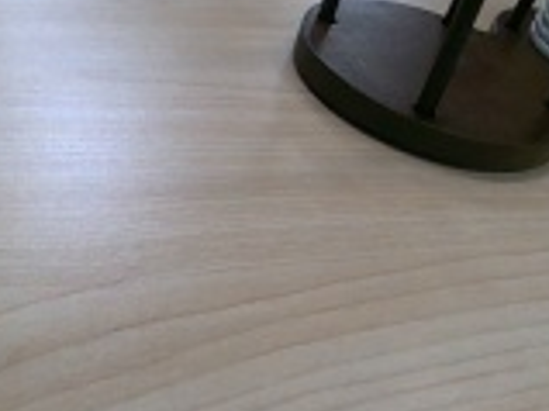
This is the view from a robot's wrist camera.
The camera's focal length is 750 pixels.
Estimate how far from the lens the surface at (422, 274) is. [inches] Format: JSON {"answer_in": 8.3}
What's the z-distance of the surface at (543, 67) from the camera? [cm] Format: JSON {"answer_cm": 32.4}
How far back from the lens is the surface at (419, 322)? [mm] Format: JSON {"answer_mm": 194}
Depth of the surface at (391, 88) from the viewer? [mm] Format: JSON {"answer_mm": 269}
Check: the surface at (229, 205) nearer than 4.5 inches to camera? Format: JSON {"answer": false}
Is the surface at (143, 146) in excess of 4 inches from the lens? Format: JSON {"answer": true}
